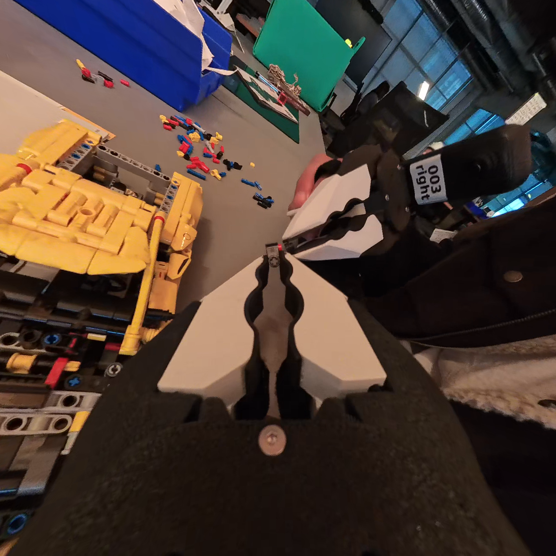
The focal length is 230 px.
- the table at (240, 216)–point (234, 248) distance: 0.064 meters
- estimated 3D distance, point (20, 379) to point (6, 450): 0.029 meters
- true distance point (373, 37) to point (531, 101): 3.560 meters
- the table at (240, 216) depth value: 0.313 meters
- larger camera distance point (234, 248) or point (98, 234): point (234, 248)
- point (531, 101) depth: 2.519 meters
